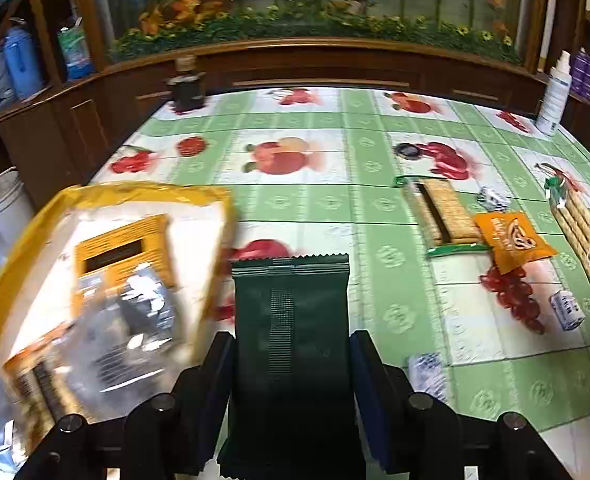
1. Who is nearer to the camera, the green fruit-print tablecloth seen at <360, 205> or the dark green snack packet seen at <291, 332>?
The dark green snack packet is nearer the lens.
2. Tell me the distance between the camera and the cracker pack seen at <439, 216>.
That's 26 cm.
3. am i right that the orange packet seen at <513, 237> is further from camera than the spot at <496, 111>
Nope.
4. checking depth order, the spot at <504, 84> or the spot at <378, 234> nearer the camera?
The spot at <378, 234> sits closer.
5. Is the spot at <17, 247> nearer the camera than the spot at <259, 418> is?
Nope.
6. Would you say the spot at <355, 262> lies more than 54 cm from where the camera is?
Nope.
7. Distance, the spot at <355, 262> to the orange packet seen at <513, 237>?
~15 cm
